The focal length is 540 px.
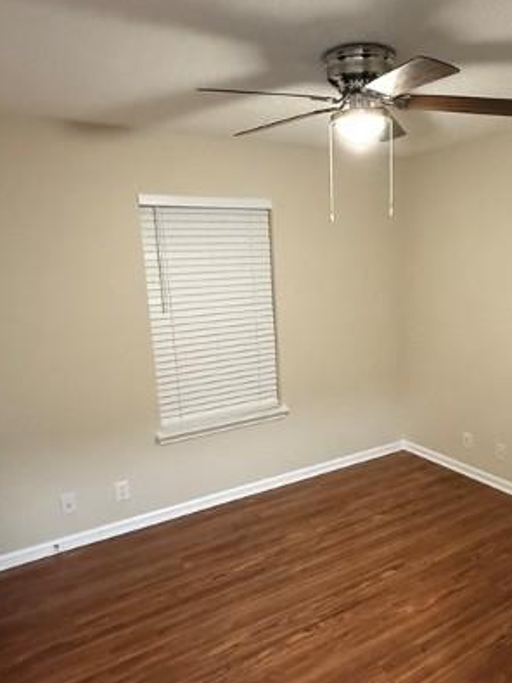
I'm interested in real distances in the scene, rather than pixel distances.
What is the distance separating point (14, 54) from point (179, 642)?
96.1 inches

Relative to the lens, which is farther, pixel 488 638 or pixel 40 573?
pixel 40 573

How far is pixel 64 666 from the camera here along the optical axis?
240 centimetres

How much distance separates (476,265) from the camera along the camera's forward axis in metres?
3.61

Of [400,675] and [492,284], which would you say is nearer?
[400,675]

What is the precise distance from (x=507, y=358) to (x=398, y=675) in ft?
7.15

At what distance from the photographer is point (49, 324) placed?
3206mm

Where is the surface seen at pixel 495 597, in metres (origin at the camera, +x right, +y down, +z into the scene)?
(1.19, 1.27, 2.45)

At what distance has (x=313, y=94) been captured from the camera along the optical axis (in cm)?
254

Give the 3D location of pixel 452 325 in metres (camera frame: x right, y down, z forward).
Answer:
(1.47, -0.11, 3.86)

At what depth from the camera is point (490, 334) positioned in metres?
3.56

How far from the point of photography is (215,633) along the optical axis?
2.47m

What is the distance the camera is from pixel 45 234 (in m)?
3.15

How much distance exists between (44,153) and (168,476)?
6.54 feet

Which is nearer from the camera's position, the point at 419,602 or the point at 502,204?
the point at 419,602

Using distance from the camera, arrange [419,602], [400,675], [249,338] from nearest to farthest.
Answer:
[400,675]
[419,602]
[249,338]

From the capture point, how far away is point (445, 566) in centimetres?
276

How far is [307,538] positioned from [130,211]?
2174 mm

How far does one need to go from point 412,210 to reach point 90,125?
2.25m

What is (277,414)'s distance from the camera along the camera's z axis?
12.8 ft

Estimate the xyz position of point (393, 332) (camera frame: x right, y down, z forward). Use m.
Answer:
(1.15, -0.06, 4.33)

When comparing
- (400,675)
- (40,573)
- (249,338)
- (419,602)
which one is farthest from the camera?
(249,338)

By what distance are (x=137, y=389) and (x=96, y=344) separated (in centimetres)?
36
